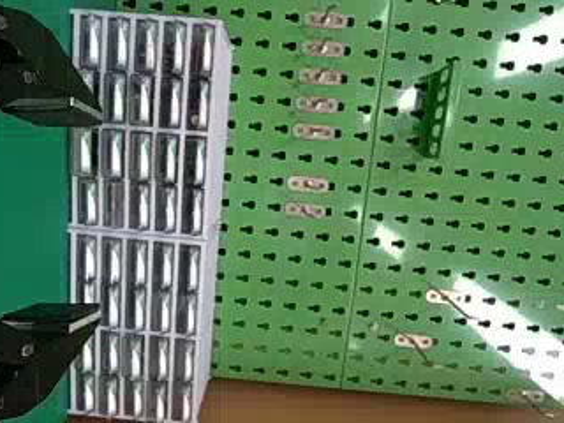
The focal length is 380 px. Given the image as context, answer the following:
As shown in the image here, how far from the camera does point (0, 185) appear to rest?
445 mm

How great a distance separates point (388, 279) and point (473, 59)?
45.3cm

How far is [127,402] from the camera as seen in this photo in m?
0.657

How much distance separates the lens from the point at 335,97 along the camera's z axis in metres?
0.737

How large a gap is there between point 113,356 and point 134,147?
1.182ft

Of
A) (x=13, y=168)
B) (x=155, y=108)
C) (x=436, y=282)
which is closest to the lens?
(x=13, y=168)

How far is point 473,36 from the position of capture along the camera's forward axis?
28.40 inches

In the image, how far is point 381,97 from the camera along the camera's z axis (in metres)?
0.737

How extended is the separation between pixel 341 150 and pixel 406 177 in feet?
0.456

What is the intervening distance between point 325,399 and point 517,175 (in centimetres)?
61.2

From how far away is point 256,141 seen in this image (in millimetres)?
748

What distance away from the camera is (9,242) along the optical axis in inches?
18.53

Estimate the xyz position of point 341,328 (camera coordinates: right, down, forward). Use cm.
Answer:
(12.3, 24.8, 80.5)

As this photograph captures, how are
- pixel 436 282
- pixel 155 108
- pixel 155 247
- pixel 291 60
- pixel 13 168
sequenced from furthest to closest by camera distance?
pixel 436 282
pixel 291 60
pixel 155 247
pixel 155 108
pixel 13 168

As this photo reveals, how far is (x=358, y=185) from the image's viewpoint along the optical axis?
2.587 feet

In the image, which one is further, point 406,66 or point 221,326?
point 221,326

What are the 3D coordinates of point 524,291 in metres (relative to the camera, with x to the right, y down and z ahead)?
(0.497, 0.165, 0.794)

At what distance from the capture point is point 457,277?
2.592 ft

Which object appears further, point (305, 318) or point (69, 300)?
point (305, 318)

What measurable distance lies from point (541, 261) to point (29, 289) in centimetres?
92.3

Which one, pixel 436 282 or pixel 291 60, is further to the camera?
pixel 436 282

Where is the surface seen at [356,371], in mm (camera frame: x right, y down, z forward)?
(160, 344, 821)

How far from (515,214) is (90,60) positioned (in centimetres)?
81.8
